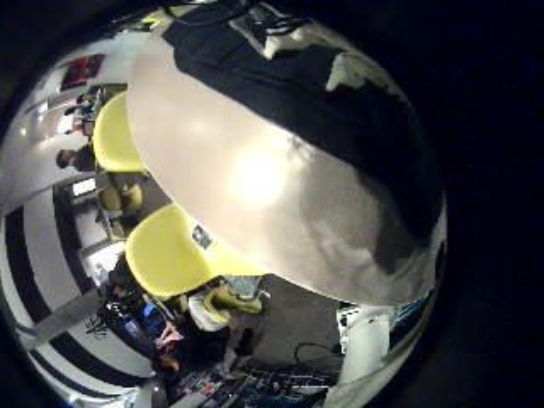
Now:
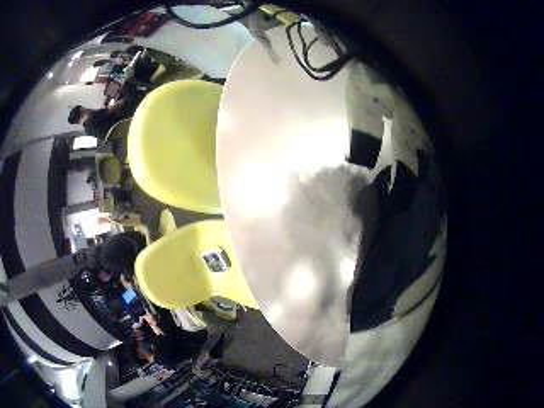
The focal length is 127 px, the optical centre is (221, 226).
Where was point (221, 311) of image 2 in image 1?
[243, 304]
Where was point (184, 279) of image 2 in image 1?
[177, 263]
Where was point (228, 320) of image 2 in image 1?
[256, 313]
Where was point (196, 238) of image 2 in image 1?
[179, 219]
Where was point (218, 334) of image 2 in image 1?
[241, 328]
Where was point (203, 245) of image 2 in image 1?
[188, 225]
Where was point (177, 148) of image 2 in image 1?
[124, 133]
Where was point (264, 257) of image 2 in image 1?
[152, 139]
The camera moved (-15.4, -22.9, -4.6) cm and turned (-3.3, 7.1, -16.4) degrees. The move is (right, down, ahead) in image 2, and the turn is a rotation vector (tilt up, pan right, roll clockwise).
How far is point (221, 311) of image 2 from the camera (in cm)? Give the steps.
Match in image 1: (243, 304)
Lens distortion: too large to triangulate
Depth ~ 139.1 cm
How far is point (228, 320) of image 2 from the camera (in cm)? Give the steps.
Match in image 1: (256, 313)
Lens distortion: too large to triangulate
Depth ~ 142.8 cm
